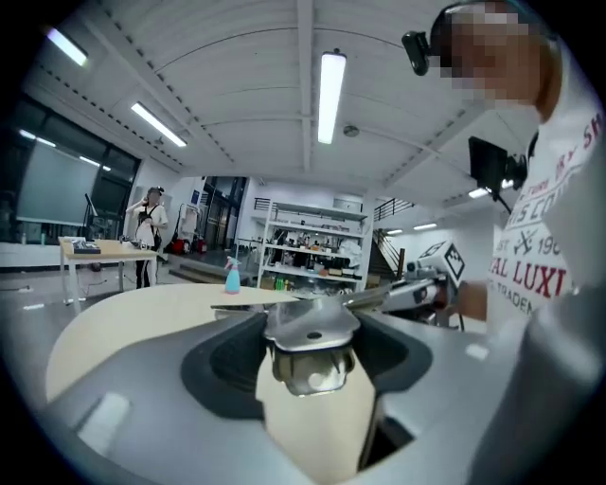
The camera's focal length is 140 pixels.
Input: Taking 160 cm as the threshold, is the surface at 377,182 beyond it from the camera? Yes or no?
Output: yes
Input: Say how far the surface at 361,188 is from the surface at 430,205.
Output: The Euclidean distance from the surface at 361,188 to the surface at 430,205 measures 207 cm.
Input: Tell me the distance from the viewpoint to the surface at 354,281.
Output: In this image, the depth of the surface at 354,281 is roughly 254 cm.
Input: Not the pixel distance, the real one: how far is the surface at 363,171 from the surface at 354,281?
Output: A string stretched from the surface at 363,171 to the surface at 354,281 would measure 235 cm.
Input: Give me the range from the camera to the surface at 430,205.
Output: The surface at 430,205 has a depth from the camera of 303 cm.
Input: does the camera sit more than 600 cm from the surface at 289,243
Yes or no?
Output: no
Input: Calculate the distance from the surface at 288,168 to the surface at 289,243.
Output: A straight line from the surface at 288,168 to the surface at 289,243 would be 179 cm long.
